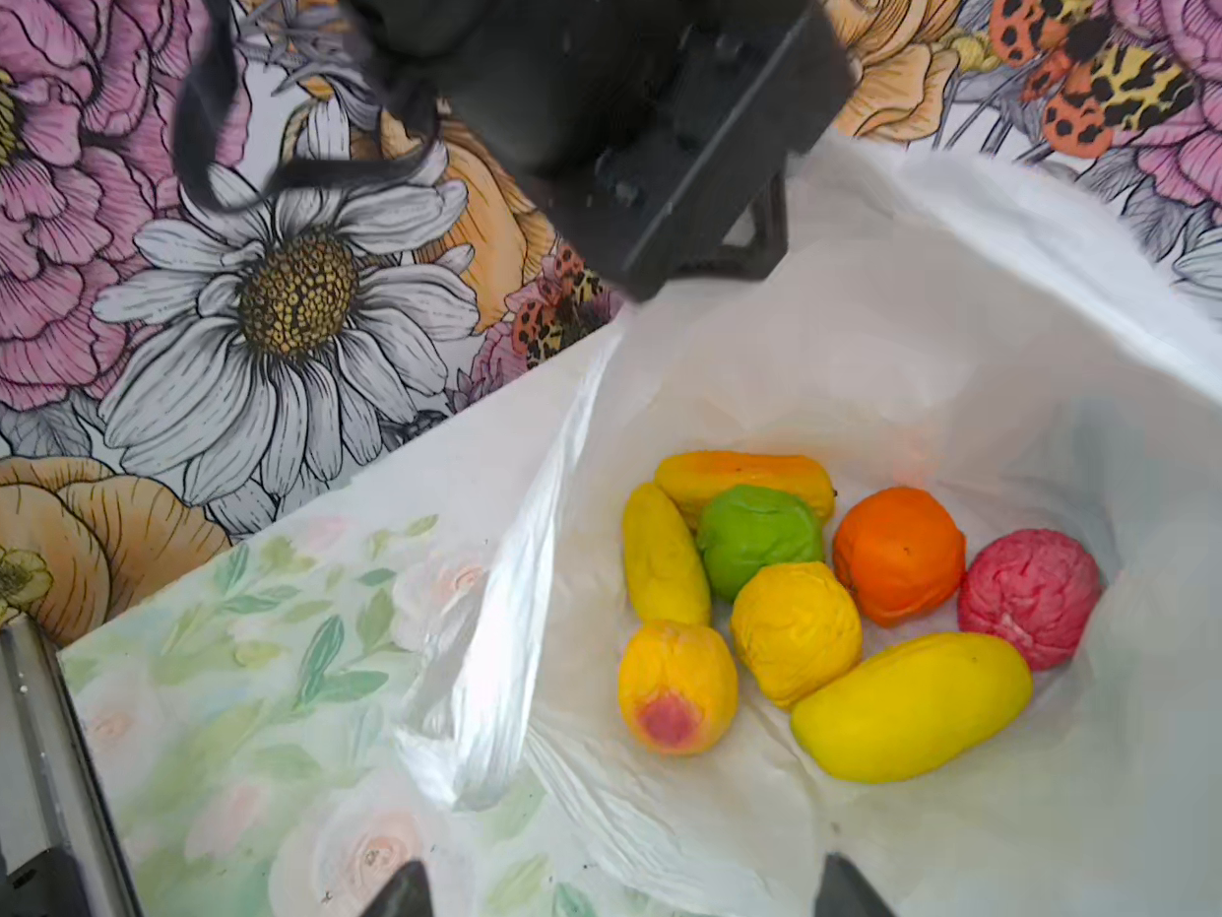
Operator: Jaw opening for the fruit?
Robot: About 0.066 metres
